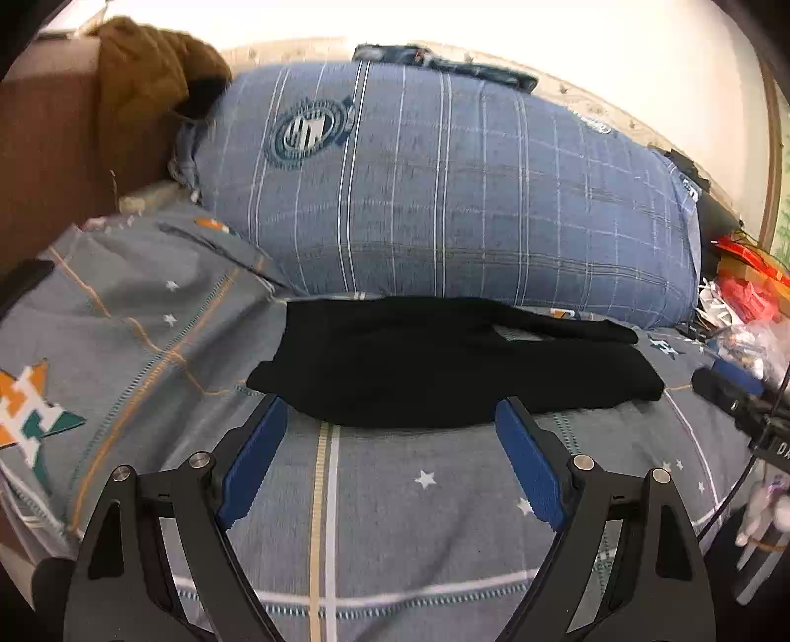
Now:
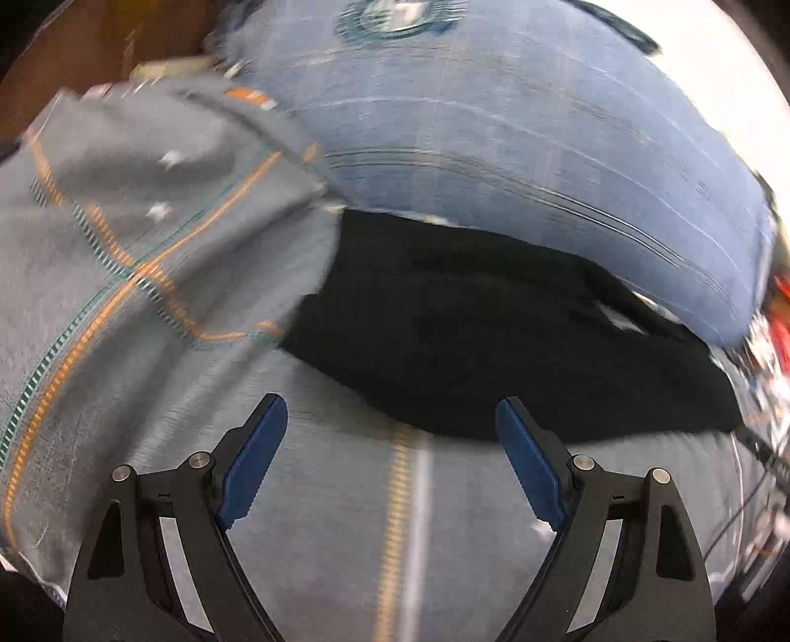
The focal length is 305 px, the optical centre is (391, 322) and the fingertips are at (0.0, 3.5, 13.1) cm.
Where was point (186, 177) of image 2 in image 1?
[182, 295]
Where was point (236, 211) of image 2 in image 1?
[217, 313]
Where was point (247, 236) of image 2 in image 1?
[226, 329]
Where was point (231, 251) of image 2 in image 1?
[217, 340]
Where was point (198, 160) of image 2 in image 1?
[188, 285]
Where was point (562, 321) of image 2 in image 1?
[463, 348]
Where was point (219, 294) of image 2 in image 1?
[213, 368]
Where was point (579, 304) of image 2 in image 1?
[470, 334]
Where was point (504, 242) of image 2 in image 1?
[412, 301]
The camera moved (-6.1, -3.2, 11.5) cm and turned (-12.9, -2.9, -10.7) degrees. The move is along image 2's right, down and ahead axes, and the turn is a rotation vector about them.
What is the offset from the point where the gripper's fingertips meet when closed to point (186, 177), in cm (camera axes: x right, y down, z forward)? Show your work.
Match in image 1: (182, 295)
Lens distortion: too large to triangulate
Depth ≈ 15.3 cm
Right of the camera ≈ -13.8 cm
Down from the camera ≈ -9.8 cm
From the fingertips = (right, down, depth) − fingertips = (-13.8, -9.8, 15.3) − (0.0, 3.5, 13.1) = (-13.8, -13.3, 2.2) cm
Would closing now pinch that exact spot? no
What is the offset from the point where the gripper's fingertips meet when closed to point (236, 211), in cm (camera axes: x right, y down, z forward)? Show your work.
Match in image 1: (217, 313)
Lens distortion: too large to triangulate
Depth ≈ 19.0 cm
Right of the camera ≈ -11.2 cm
Down from the camera ≈ -8.1 cm
From the fingertips = (right, down, depth) − fingertips = (-11.2, -8.1, 19.0) − (0.0, 3.5, 13.1) = (-11.2, -11.6, 5.9) cm
Would closing now pinch that exact spot? no
